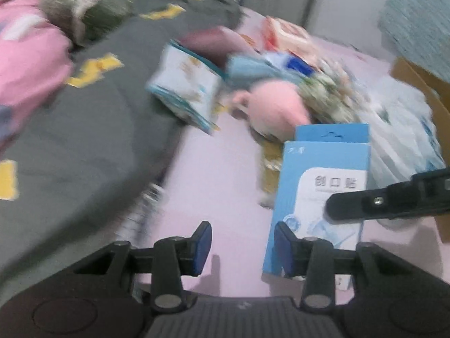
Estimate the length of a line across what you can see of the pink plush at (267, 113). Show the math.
Actual span ≈ 6.9 cm
Endpoints: (249, 122), (301, 99)
Span in pixels = sqrt((301 - 249)^2 + (122 - 99)^2) = 57 px
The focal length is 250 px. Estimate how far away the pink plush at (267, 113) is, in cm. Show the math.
Depth = focal length * actual span / span in pixels = 250 * 6.9 / 57 = 30.3 cm
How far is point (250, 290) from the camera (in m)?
0.208
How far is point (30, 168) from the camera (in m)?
0.166
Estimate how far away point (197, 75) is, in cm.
30.7
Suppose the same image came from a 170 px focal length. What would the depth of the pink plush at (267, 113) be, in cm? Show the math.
Depth = focal length * actual span / span in pixels = 170 * 6.9 / 57 = 20.6 cm
